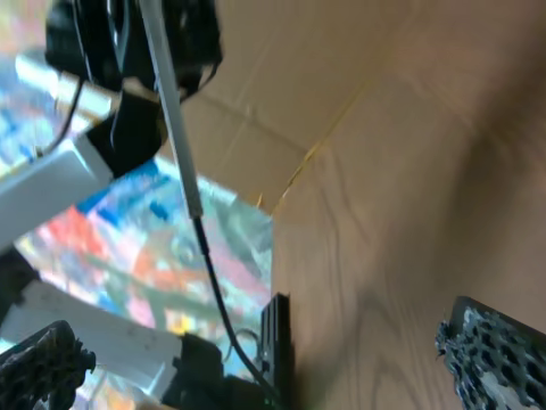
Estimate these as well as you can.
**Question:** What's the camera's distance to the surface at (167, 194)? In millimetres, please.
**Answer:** around 998 millimetres

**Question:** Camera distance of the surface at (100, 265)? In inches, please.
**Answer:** around 44.7 inches

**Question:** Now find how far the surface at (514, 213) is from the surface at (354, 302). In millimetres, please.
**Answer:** around 216 millimetres

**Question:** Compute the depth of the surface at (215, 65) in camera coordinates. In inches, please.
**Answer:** around 11.1 inches

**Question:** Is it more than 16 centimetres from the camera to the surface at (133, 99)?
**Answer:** yes

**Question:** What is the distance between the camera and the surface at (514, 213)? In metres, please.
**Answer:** around 0.324 metres

